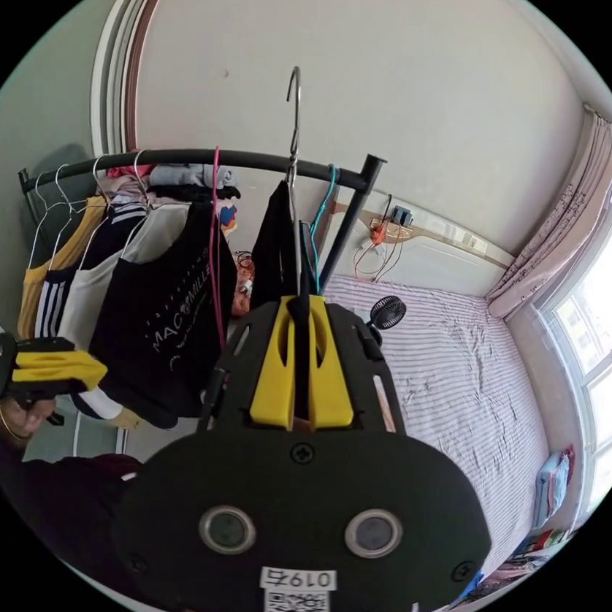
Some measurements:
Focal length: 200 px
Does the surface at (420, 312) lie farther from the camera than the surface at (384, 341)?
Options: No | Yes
Yes

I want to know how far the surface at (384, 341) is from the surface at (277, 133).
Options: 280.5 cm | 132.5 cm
132.5 cm

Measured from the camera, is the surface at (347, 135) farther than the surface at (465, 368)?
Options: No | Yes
No

